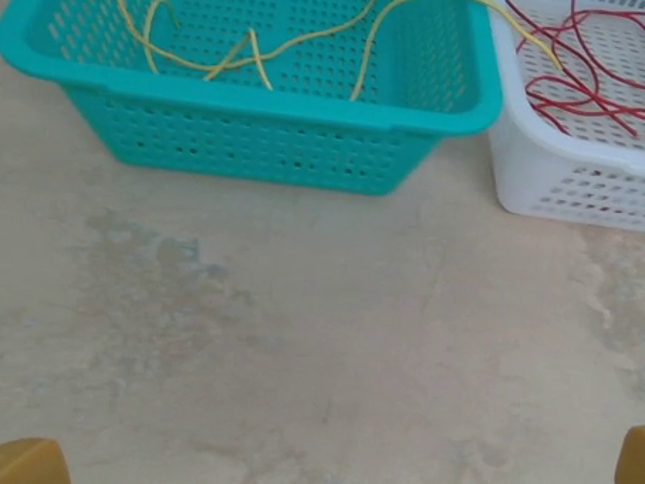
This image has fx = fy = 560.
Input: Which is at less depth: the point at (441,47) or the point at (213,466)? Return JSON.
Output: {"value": "point at (213,466)"}
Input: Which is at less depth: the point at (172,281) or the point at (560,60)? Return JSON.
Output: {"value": "point at (172,281)"}
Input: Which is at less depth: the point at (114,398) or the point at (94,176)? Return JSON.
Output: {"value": "point at (114,398)"}
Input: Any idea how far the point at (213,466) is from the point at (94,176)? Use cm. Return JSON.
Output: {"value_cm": 20.3}
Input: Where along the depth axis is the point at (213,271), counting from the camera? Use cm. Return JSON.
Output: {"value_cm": 33.8}
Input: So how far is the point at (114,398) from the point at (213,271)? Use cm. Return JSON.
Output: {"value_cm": 9.1}
